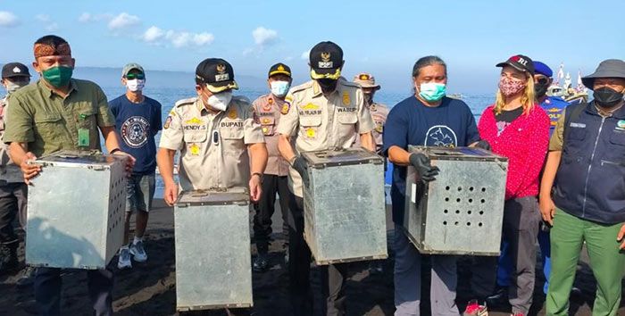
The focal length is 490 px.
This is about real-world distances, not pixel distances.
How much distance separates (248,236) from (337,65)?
1.33 metres

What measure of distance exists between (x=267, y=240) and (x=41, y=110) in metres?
2.65

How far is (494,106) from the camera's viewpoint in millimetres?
3787

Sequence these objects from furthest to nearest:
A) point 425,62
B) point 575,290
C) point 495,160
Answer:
point 575,290 → point 425,62 → point 495,160

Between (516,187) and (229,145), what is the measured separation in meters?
2.09

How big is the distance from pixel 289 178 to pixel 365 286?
1.67m

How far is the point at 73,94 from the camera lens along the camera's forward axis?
135 inches

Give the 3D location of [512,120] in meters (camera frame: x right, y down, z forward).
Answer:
(1.45, -0.28, 3.56)

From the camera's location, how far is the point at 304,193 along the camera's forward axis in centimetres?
324

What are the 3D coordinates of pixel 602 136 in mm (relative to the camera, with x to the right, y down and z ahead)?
(1899, -143, 3215)

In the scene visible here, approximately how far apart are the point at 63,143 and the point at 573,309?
439 cm

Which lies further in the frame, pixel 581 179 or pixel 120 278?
pixel 120 278

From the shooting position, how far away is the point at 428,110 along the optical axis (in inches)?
129

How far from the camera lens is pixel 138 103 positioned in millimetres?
5203

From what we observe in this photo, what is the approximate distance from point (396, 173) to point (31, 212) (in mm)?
2296

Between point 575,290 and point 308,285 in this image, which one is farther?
point 575,290

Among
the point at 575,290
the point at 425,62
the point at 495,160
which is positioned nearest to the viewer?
the point at 495,160

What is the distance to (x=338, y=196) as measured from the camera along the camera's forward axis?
2.75m

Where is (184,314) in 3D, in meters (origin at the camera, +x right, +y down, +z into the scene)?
(-0.88, 1.07, 3.36)

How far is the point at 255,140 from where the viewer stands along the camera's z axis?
11.3ft

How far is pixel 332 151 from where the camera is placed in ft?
10.6

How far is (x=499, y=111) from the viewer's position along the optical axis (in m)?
3.67

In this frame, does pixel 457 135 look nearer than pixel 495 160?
No
